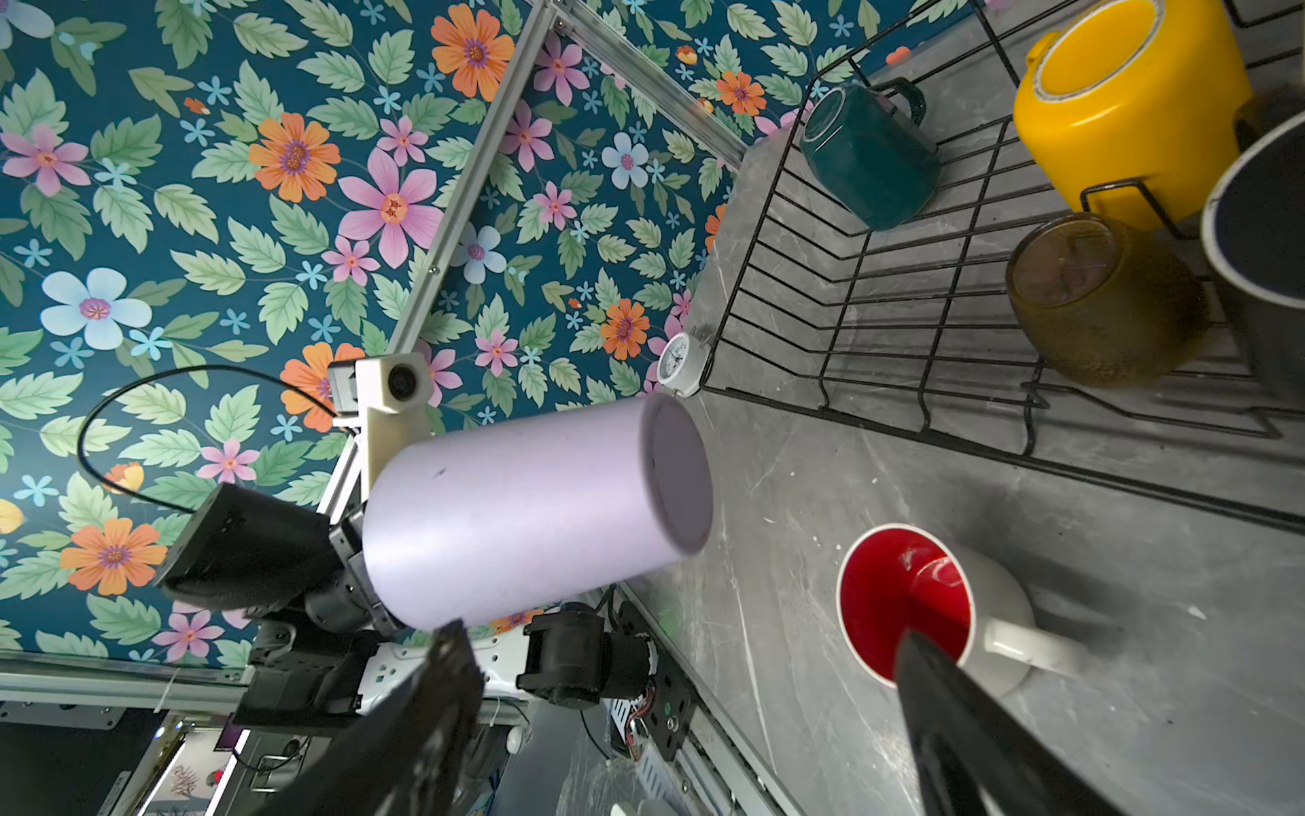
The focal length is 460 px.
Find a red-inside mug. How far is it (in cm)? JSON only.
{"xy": [913, 582], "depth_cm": 32.7}
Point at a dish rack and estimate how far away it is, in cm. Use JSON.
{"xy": [881, 318], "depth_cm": 44.4}
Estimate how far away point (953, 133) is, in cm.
44.8
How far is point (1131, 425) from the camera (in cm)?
26.8
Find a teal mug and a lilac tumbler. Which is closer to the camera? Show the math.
Teal mug: at (872, 157), depth ≈ 38.8 cm
Lilac tumbler: at (518, 514), depth ≈ 16.4 cm
Depths: 16.4 < 38.8
Answer: lilac tumbler
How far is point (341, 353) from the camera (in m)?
0.649
